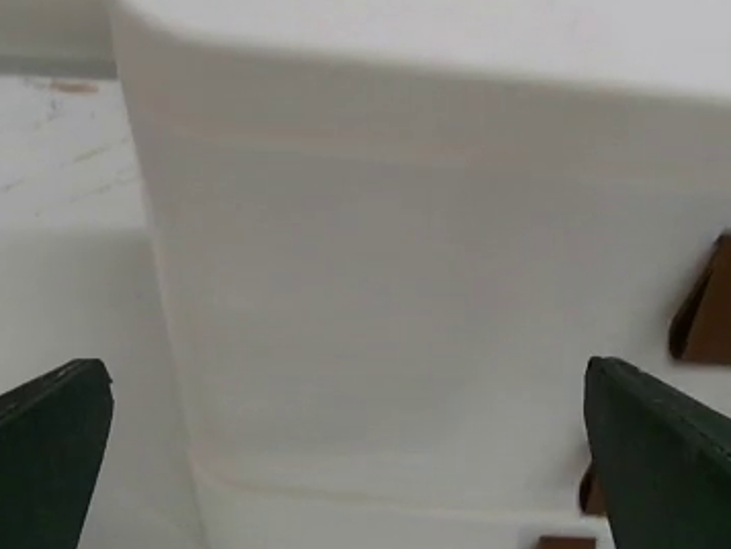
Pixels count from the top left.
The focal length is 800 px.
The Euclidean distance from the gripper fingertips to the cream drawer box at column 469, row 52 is 6.2 centimeters.
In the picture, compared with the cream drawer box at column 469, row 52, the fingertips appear lower.
